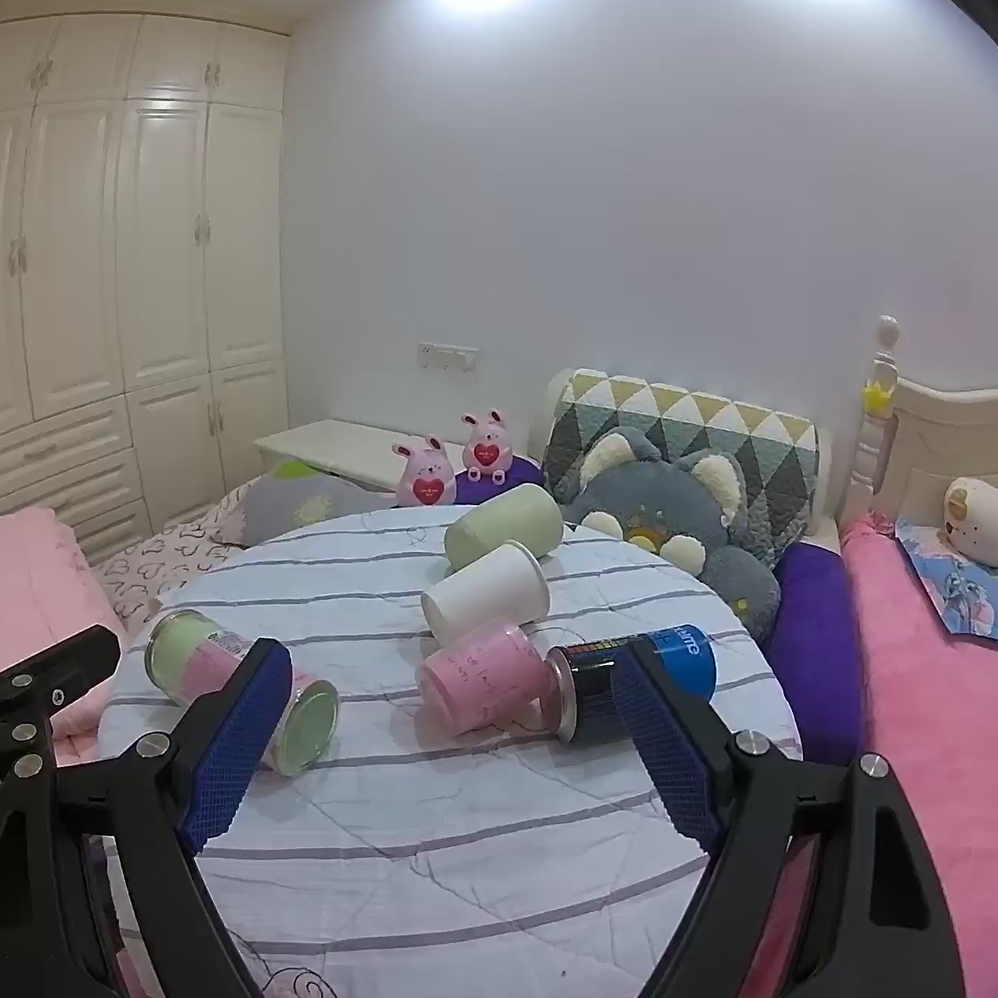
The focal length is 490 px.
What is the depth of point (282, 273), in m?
1.923
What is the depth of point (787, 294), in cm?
87.1
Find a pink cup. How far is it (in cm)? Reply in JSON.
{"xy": [478, 681], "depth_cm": 29.2}
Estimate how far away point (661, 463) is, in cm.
96.3
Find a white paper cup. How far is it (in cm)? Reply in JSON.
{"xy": [504, 586], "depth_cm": 37.9}
